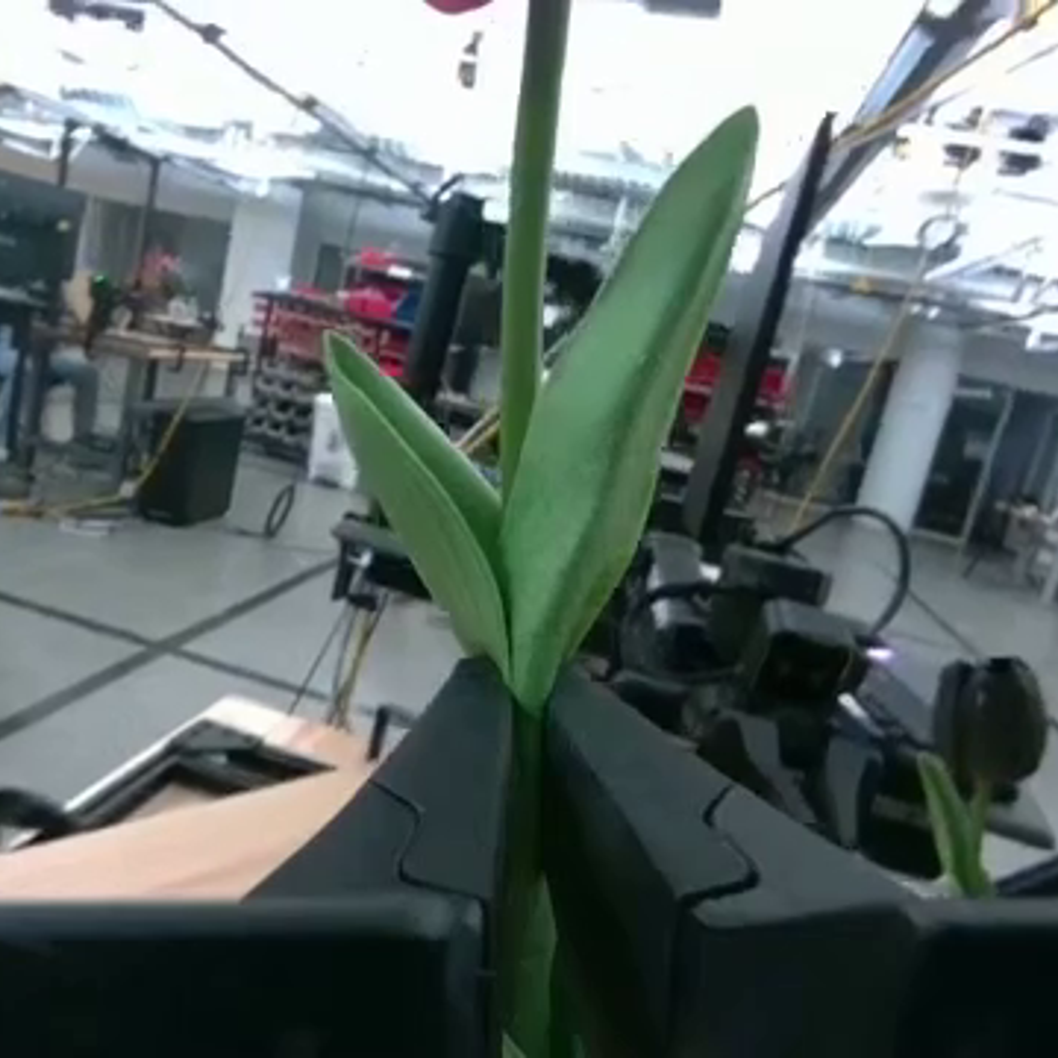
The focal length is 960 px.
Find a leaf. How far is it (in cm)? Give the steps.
Location: (580, 498)
Edges: (550, 379), (670, 418)
Size in pixels = sqrt((670 - 550)^2 + (418 - 379)^2) = 126 px
Real size ≈ 1.5 cm
Distance from the camera = focal length * real size / size in pixels = 960 * 1.5 / 126 = 11.4 cm
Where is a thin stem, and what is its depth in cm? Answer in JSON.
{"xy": [521, 383], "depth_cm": 11.7}
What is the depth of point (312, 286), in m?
5.188
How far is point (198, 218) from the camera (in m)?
5.203
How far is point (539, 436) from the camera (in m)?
0.111
